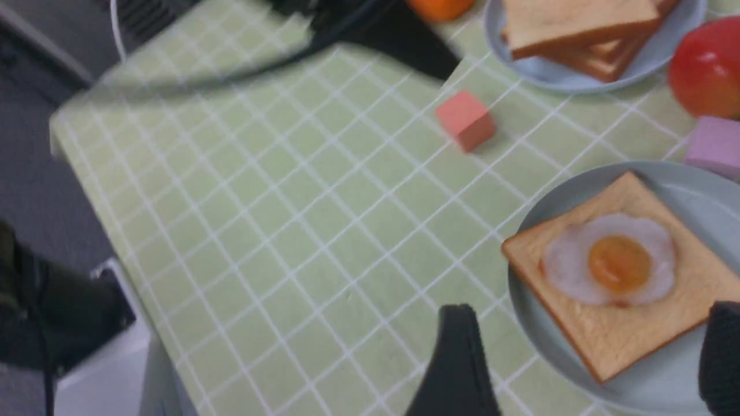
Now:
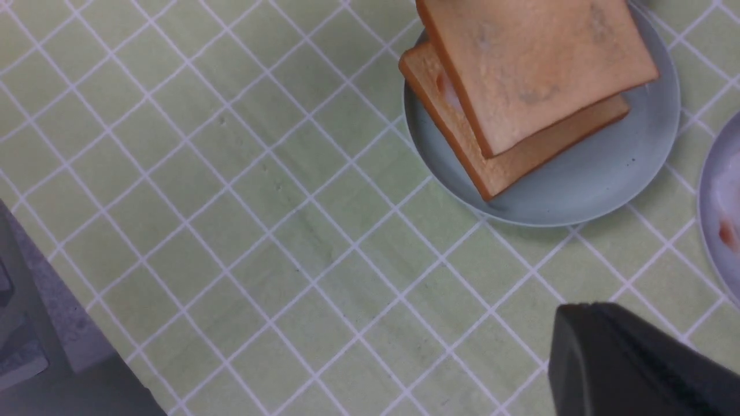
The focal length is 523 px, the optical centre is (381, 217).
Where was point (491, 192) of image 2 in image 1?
[603, 375]
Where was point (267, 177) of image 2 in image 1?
[383, 347]
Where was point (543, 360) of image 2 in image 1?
out of view
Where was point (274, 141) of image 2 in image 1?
[390, 314]
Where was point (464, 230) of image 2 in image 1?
[575, 414]
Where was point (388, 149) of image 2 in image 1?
[495, 325]
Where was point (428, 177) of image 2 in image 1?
[534, 356]
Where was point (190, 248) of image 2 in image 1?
[312, 413]
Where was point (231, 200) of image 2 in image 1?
[351, 367]
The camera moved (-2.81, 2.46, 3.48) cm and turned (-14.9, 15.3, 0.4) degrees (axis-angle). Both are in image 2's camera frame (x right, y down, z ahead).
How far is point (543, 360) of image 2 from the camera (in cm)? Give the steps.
In image 1: out of view, so can't triangulate
Estimated depth: about 34.7 cm
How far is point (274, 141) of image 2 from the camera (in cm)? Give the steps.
In image 1: (390, 314)
Lens distortion: small
Without the rotation = (390, 314) rotated by (14.9, -15.3, -0.4) degrees = (248, 177)
Shift in y = 177 - 141 = 36 px
Pixels from centre = 177 - 217 = -40 px
Depth = (focal length * move down - pixels from centre * move ahead) / shift = (523 * 2.46 - (-40) * 3.48) / 36 = (1286.58 - (-139.2)) / 36 = 1425.78 / 36 = 39.6 cm
